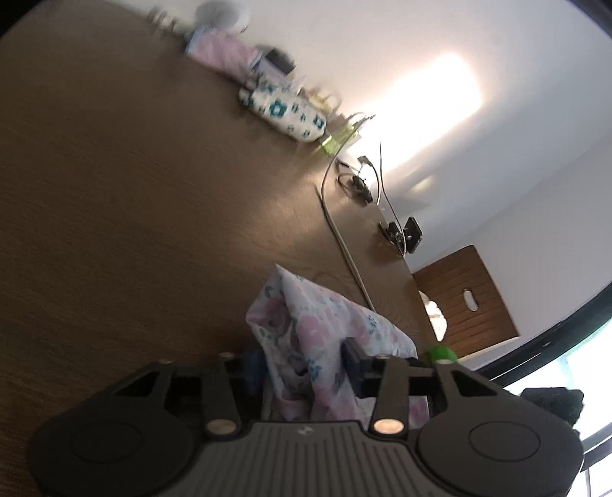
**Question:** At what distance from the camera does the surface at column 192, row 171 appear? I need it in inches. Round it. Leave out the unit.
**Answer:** 8

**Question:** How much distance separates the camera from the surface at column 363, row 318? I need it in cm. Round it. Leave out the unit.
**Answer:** 18

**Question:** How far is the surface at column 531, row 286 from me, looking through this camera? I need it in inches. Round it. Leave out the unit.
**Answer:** 36

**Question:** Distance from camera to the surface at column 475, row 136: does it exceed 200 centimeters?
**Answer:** No.

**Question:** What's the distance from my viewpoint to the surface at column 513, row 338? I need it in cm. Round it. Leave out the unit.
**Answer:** 72

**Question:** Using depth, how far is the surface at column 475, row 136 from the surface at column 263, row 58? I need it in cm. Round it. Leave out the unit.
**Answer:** 74

